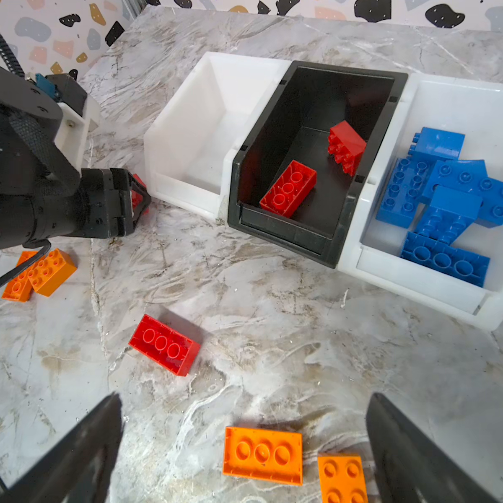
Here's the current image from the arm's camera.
### Identify which of the red lego @ column 347, row 145 and the orange brick @ column 263, row 455 is closer to the gripper's fingertips.
[A] the red lego
[B] the orange brick
B

### Tell me whether the orange plate @ column 17, row 290 has to head closer to the camera or farther from the camera to reach the orange brick @ column 263, row 455.
[A] farther
[B] closer
B

### In the frame, which way do you look from the orange plate @ column 17, row 290 to find the orange brick @ column 263, row 455: down or up?
[A] down
[B] up
A

